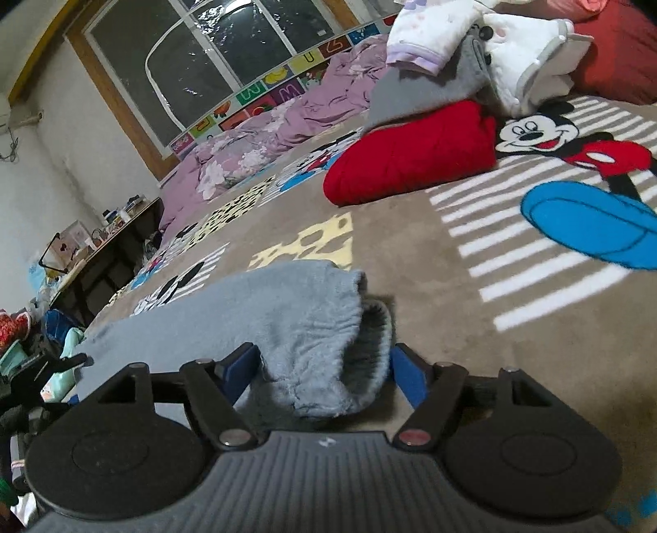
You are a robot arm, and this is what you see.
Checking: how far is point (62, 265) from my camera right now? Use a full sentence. Seen from the camera, point (62, 265) lies at a depth of 142.5 centimetres.
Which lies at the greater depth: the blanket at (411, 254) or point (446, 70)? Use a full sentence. Out of the blanket at (411, 254) and point (446, 70), the one further from the camera is point (446, 70).
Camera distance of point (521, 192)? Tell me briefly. Point (521, 192) lies at roughly 19.8 centimetres from the camera.
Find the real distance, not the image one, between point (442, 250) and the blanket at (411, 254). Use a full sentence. The distance from point (442, 250) to the blanket at (411, 254) is 2.4 centimetres.
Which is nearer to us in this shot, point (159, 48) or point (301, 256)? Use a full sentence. Of point (159, 48) and point (301, 256), the shallower in depth is point (301, 256).
